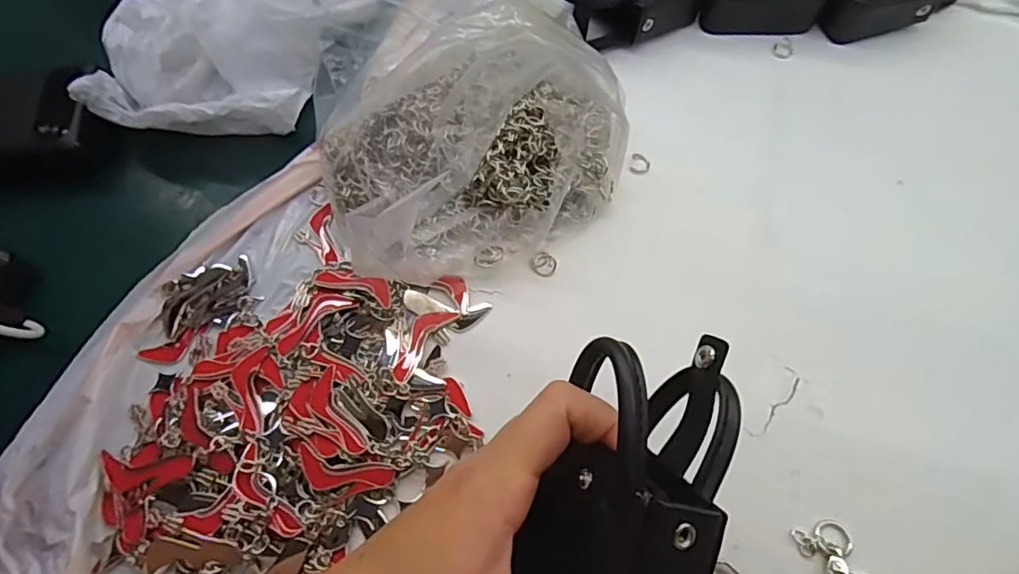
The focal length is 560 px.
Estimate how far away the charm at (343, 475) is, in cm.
26.4
